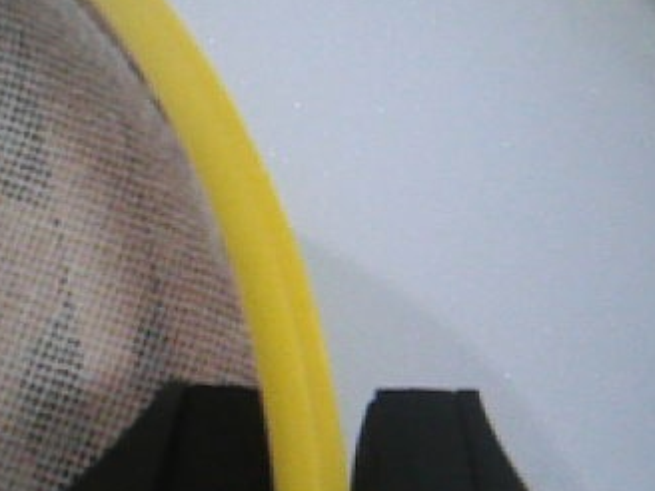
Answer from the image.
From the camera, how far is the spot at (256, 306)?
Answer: Around 9.7 cm.
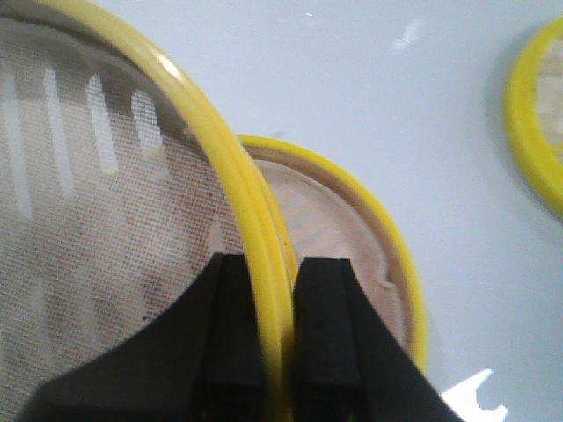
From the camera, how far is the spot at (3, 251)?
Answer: Around 14.6 cm.
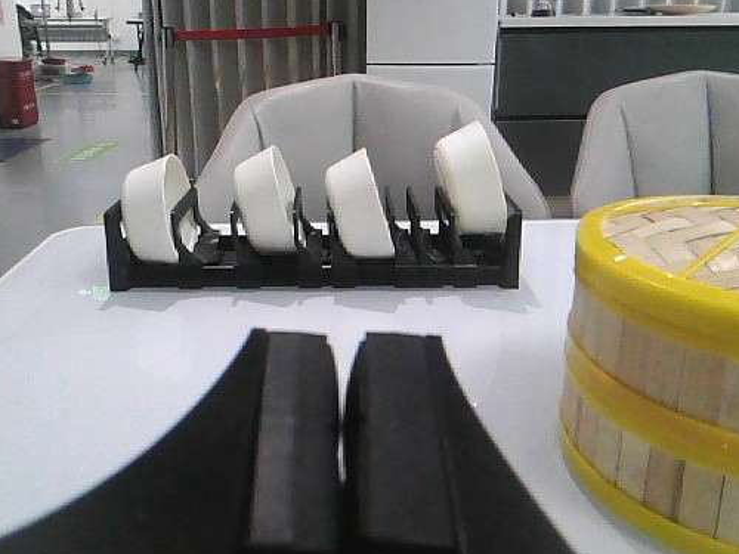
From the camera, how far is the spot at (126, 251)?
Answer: Around 70.3 cm.
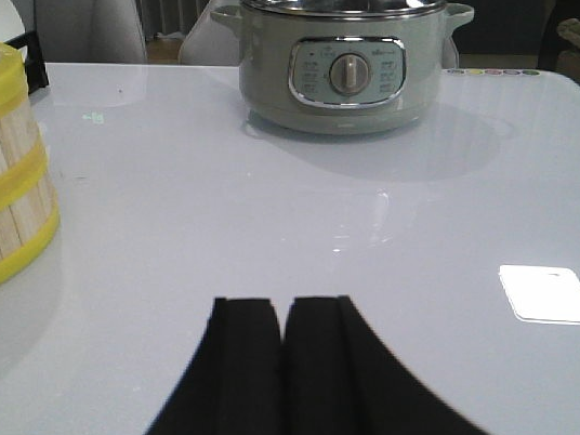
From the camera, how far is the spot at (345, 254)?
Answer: Around 42.0 cm.
